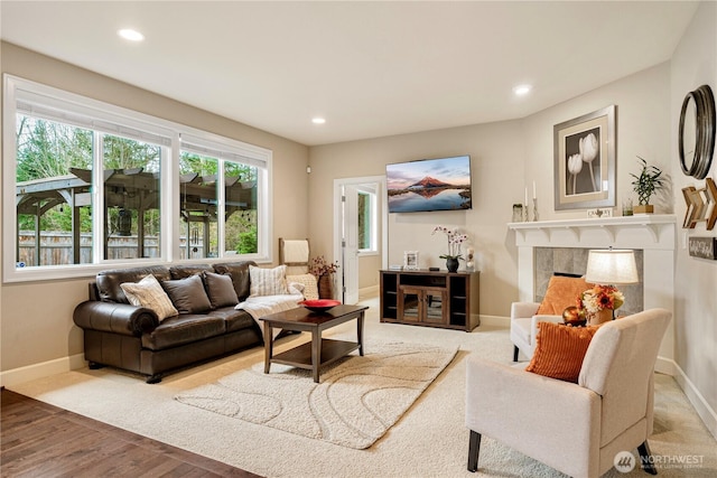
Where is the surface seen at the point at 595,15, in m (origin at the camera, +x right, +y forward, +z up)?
(1.68, 2.93, 1.59)

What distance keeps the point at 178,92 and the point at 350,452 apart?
3.99 metres

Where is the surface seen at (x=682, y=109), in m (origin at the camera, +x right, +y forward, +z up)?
(2.44, 3.11, 0.98)

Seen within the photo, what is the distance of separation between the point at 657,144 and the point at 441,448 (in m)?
3.42

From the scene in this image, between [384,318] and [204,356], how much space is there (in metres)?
2.73

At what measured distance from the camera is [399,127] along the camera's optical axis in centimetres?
585

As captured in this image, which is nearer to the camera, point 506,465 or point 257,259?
point 506,465

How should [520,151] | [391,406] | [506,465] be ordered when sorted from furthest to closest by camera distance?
[520,151], [391,406], [506,465]

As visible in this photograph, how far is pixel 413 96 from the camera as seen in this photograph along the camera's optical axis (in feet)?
15.1

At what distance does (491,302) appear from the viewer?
5602 millimetres

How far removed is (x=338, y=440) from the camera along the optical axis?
237cm

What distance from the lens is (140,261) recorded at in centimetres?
438

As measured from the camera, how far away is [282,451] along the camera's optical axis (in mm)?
2264

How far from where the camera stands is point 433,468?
209cm

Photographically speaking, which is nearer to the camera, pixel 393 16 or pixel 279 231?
pixel 393 16

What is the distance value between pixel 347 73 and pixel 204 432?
321 centimetres

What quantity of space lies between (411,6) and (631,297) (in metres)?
3.31

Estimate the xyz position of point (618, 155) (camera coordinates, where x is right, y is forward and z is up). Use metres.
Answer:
(2.60, 4.12, 0.84)

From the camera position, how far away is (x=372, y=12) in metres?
2.87

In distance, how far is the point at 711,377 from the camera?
254 centimetres

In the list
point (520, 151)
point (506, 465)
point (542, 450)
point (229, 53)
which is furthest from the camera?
point (520, 151)

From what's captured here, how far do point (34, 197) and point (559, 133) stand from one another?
540 cm

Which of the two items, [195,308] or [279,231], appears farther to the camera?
[279,231]
